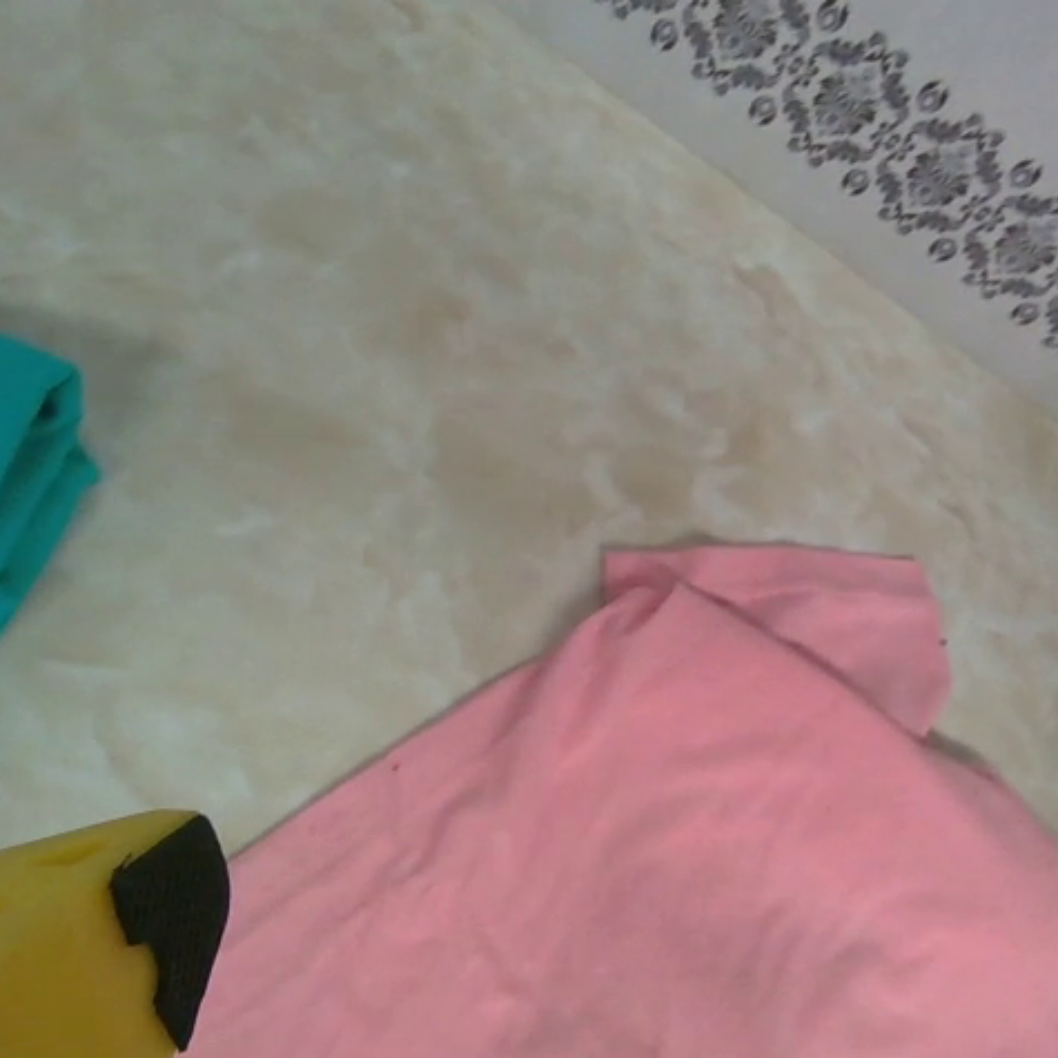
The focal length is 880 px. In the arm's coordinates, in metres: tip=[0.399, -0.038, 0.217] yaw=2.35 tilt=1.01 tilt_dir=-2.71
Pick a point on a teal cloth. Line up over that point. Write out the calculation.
Teal cloth: at (25, 468)
Spot straight below the gripper: (321, 928)
Error right in the image ≈ -0.100 m
Error up in the image ≈ 0.105 m
Image right, in the arm's axes = (cos(yaw), sin(yaw)) = (cos(2.35), sin(2.35)) = (-0.703, 0.711)
Image up, in the arm's axes = (-sin(yaw), cos(yaw)) = (-0.711, -0.703)
Move = error right × image right + error up × image up = -0.100 × (-0.703, 0.711) + 0.105 × (-0.711, -0.703) = (-0.004, -0.145) m
Target = tip + move = (0.399, -0.038) + (-0.004, -0.145) = (0.395, -0.183) m
Length of the move = √((-0.004)² + (-0.145)²) = 0.145 m
Lined up already (within 0.02 m)? 0.145 ≥ 0.02, so no
